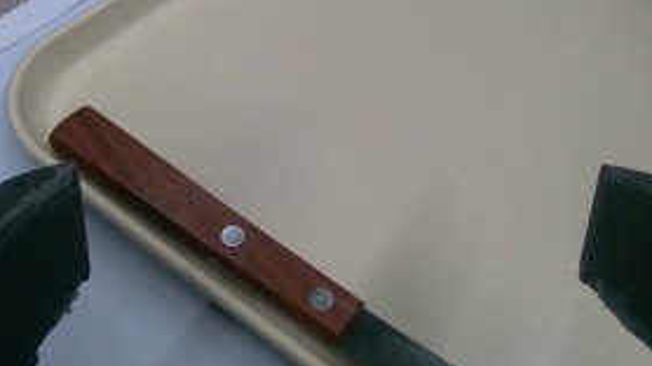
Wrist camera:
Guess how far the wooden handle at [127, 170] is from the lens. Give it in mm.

Somewhere near 140 mm.

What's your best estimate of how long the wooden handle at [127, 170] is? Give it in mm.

97 mm end to end.

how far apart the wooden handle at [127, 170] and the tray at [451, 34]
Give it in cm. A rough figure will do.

approx 14 cm

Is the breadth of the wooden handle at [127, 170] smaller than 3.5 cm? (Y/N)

Y

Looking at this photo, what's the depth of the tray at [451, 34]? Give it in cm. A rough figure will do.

21 cm, roughly.

